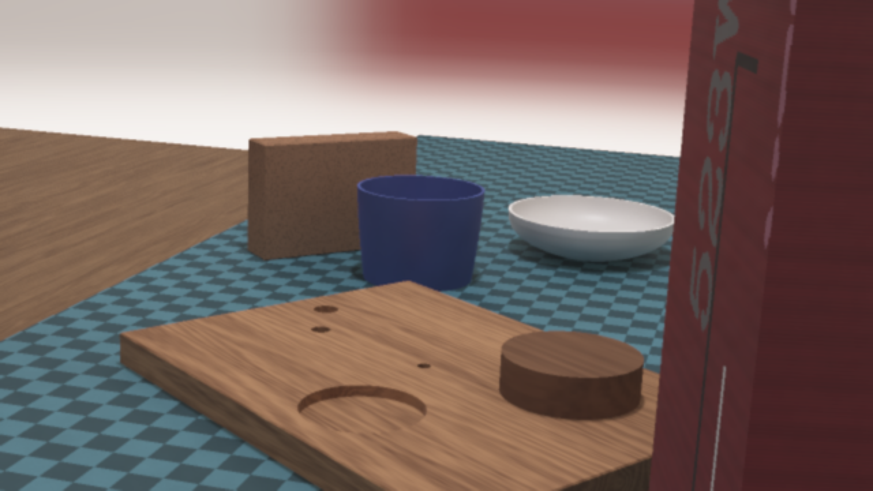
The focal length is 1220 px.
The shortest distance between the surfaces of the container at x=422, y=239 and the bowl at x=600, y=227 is 0.036 meters.
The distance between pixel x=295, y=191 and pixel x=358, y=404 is 0.218 meters.
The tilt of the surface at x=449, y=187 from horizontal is 87 degrees.
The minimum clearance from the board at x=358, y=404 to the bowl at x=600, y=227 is 0.100 meters.
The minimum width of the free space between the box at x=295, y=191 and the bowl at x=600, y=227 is 0.049 meters.
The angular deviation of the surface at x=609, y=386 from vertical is 0 degrees.
